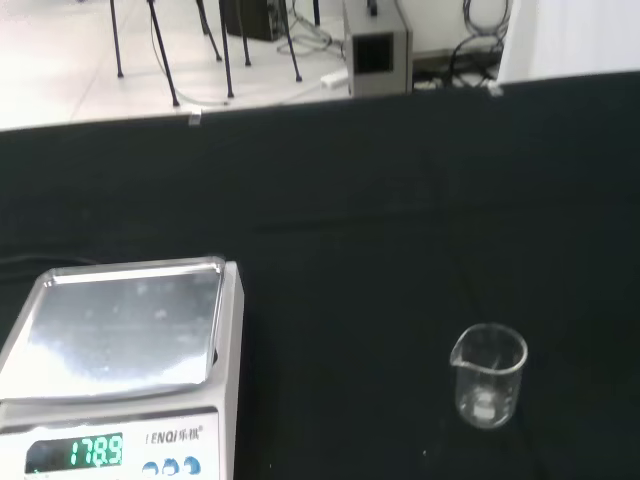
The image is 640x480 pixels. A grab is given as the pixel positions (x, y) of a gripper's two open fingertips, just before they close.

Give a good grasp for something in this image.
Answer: [[439, 359], [536, 379]]

